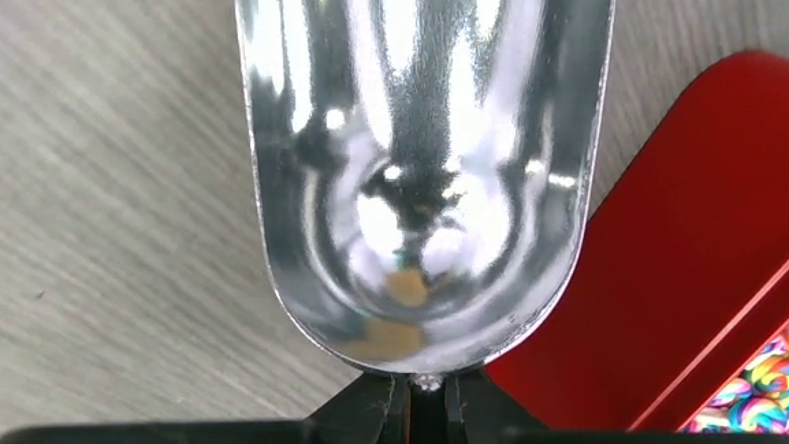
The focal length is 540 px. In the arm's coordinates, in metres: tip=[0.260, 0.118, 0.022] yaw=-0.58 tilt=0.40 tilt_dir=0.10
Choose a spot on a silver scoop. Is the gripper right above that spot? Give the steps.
Silver scoop: pixel (427, 90)
Where the gripper would land: (417, 323)
Error right in the image: about -0.002 m
Error up in the image: about 0.072 m
Image right, in the arm's axes = (cos(yaw), sin(yaw)) = (cos(-0.58), sin(-0.58)) = (0.836, -0.548)
Image up, in the arm's axes = (-sin(yaw), cos(yaw)) = (0.548, 0.836)
Move = error right * image right + error up * image up = -0.002 * (0.836, -0.548) + 0.072 * (0.548, 0.836) = (0.038, 0.061) m
Goal = tip + move = (0.260, 0.118) + (0.038, 0.061) = (0.298, 0.179) m
Distance to move = sqrt(0.038^2 + 0.061^2) = 0.072 m
Lined up (within 0.02 m)? 0.072 >= 0.02, so no
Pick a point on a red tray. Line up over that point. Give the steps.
Red tray: pixel (740, 209)
Where the gripper would land: (417, 323)
Error right in the image: about 0.063 m
Error up in the image: about 0.047 m
Image right, in the arm's axes = (cos(yaw), sin(yaw)) = (cos(-0.58), sin(-0.58)) = (0.836, -0.548)
Image up, in the arm's axes = (-sin(yaw), cos(yaw)) = (0.548, 0.836)
Move = error right * image right + error up * image up = 0.063 * (0.836, -0.548) + 0.047 * (0.548, 0.836) = (0.078, 0.005) m
Goal = tip + move = (0.260, 0.118) + (0.078, 0.005) = (0.338, 0.123) m
Distance to move = sqrt(0.078^2 + 0.005^2) = 0.078 m
Lined up already (within 0.02 m)? 0.078 >= 0.02, so no
